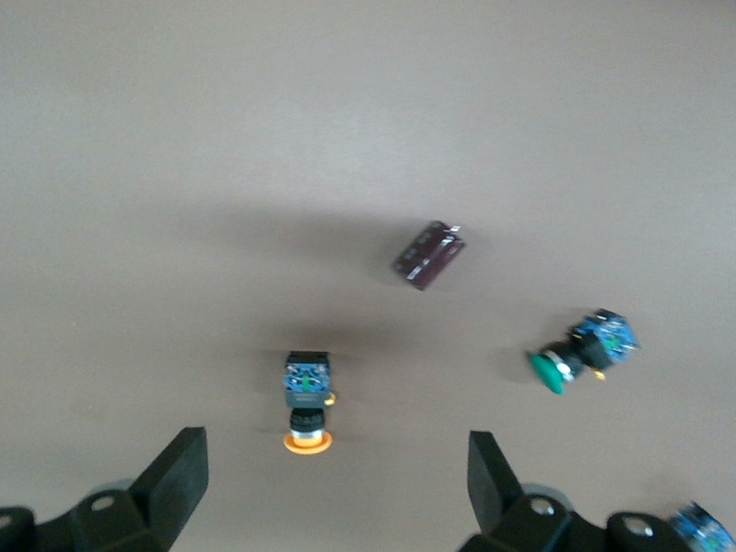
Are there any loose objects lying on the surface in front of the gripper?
Yes, several small objects are lying on the surface.

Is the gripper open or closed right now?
It is open.

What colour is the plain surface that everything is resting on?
The surface is grey.

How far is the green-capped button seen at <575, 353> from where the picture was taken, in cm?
Around 36.1 centimeters

